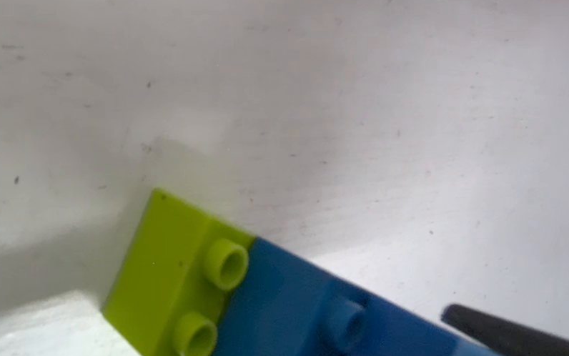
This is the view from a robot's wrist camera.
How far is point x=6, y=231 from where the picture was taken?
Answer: 3.2 inches
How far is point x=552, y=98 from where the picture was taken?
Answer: 12.0 inches
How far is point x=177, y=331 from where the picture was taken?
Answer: 4.1 inches
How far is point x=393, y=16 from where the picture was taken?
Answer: 6.5 inches
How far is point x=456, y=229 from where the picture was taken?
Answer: 9.9 inches
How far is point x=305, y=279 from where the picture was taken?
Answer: 4.2 inches
